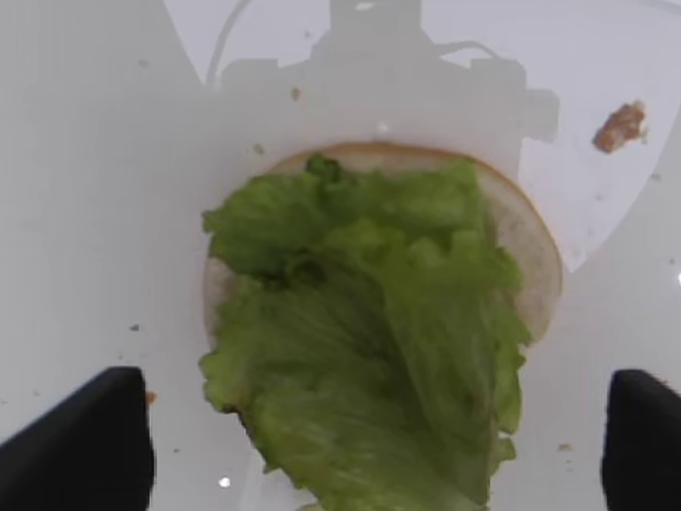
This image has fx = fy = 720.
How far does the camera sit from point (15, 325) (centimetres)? 19.8 cm.
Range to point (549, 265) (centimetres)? 17.5 cm.
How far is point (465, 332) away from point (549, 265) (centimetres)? 4.7 cm.
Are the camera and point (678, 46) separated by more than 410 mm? No.
